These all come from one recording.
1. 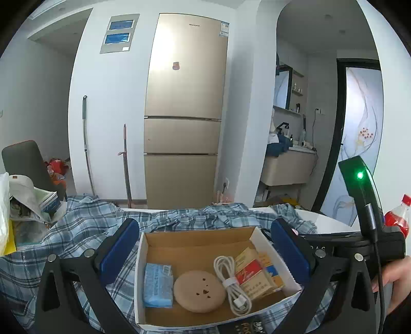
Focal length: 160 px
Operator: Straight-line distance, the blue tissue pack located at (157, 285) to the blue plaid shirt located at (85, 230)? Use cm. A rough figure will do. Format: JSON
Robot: {"answer_cm": 20}
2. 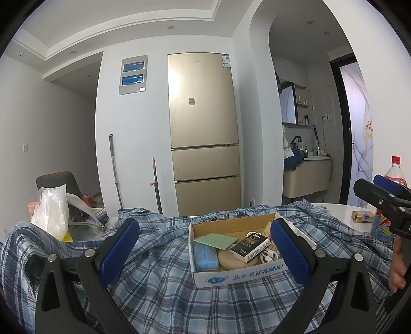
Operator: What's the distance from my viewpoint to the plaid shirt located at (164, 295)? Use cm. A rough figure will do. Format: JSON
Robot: {"answer_cm": 19}
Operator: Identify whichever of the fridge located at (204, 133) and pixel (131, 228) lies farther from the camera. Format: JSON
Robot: {"answer": "fridge located at (204, 133)"}
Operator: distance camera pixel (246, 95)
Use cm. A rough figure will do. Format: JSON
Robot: {"answer_cm": 147}
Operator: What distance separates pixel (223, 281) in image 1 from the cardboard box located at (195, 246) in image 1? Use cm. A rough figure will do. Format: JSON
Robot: {"answer_cm": 11}
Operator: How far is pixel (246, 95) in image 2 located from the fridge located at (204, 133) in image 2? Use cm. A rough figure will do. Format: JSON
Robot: {"answer_cm": 74}
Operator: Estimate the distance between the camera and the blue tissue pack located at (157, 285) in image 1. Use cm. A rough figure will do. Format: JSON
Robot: {"answer_cm": 18}
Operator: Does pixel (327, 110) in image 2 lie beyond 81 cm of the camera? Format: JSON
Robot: {"answer": true}
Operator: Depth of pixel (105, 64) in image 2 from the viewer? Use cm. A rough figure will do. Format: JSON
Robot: {"answer_cm": 131}
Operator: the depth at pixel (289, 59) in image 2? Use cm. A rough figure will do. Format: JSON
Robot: {"answer_cm": 165}
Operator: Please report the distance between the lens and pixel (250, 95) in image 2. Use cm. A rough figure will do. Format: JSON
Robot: {"answer_cm": 141}
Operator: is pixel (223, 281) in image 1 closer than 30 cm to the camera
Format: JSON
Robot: {"answer": true}
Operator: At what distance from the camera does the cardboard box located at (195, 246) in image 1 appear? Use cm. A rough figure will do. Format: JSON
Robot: {"answer_cm": 30}
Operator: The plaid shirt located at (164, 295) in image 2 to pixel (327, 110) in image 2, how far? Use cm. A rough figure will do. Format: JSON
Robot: {"answer_cm": 244}
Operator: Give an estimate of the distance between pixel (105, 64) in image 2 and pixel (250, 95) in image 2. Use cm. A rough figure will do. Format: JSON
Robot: {"answer_cm": 179}
